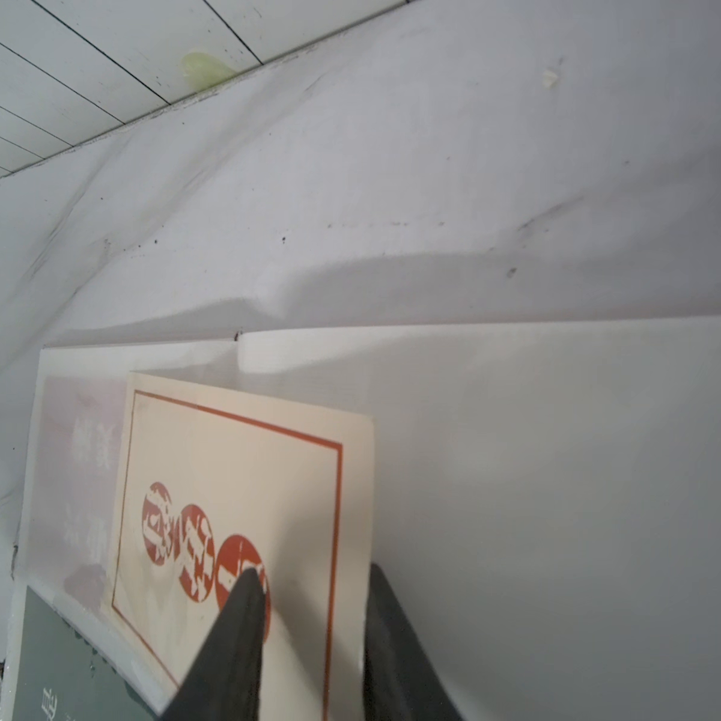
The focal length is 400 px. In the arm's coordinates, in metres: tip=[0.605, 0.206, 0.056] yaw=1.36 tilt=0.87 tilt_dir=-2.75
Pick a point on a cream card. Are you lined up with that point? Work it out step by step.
Cream card: pixel (200, 501)
Spot straight below the gripper: (321, 585)
Gap right in the image ≈ -0.052 m
Gap up in the image ≈ 0.015 m
Image right, in the arm's axes = (cos(yaw), sin(yaw)) = (cos(1.36), sin(1.36)) = (0.209, 0.978)
Image up, in the arm's axes = (-sin(yaw), cos(yaw)) = (-0.978, 0.209)
Move = gap right · image right + gap up · image up = -0.052 · (0.209, 0.978) + 0.015 · (-0.978, 0.209) = (-0.026, -0.048) m
Goal = tip + move = (0.605, 0.206) + (-0.026, -0.048) = (0.579, 0.158) m
Length of the move = √((-0.026)² + (-0.048)²) = 0.055 m
Lined up (within 0.02 m)? 0.055 ≥ 0.02, so no
